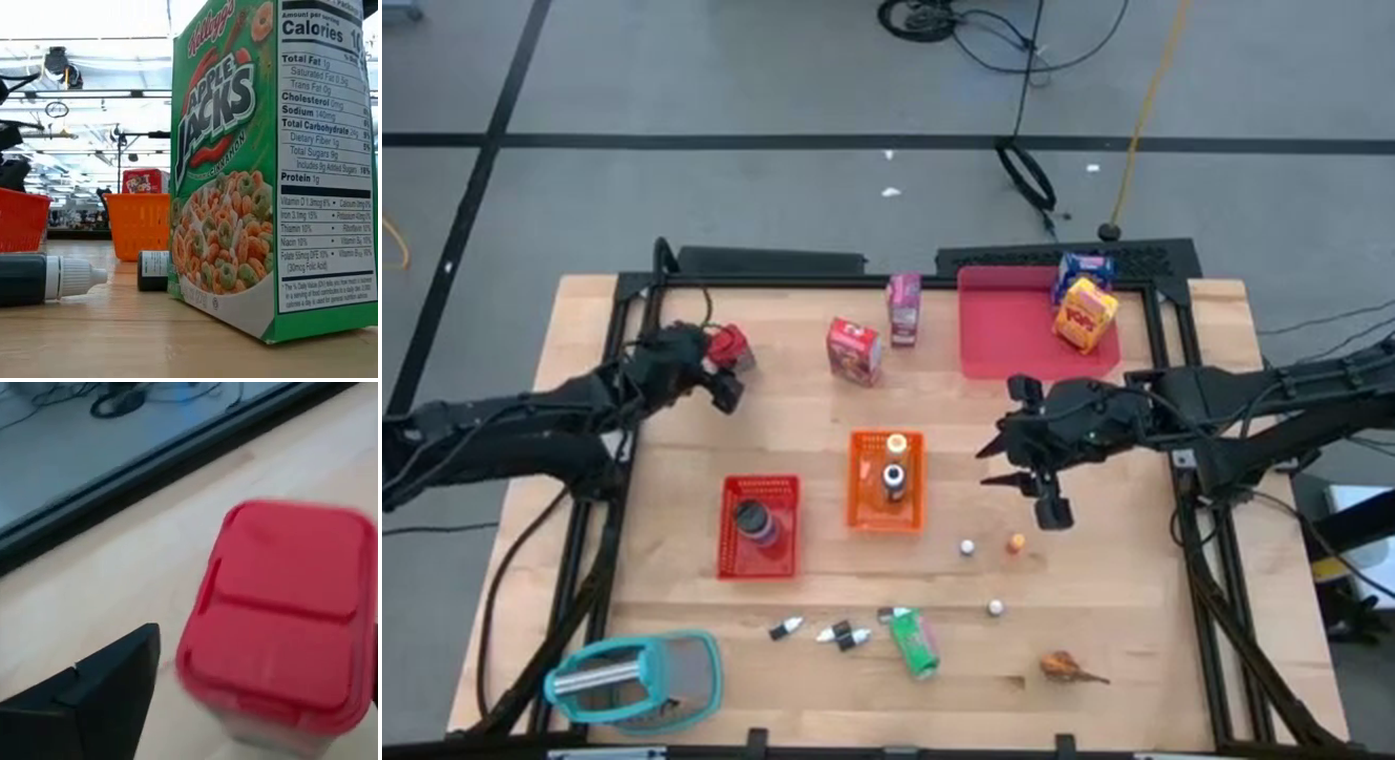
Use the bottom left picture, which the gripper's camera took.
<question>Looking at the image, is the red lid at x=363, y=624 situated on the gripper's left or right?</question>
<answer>Right</answer>
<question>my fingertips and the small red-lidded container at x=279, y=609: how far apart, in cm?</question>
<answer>2.3cm</answer>
